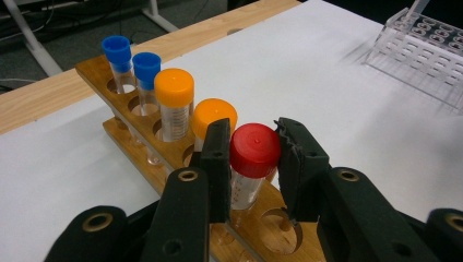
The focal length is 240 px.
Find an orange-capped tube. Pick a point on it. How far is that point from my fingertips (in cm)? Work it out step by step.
Where the fingertips would meet: at (251, 147), depth ≈ 11.4 cm
Orange-capped tube: at (214, 109), depth ≈ 11.2 cm
Ahead = object depth - fingertip depth = 11.2 - 11.4 = -0.2 cm
Right of the fingertips ≈ -1.8 cm
Down from the fingertips ≈ -1.8 cm
Distance = √(ahead² + right² + down²) = √((-0.2)² + (-1.8)² + (-1.8)²) = 2.6 cm
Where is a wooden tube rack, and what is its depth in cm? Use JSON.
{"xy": [259, 237], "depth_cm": 11.6}
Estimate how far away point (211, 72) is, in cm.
33.8
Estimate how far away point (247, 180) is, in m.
0.088
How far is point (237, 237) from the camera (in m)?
0.118
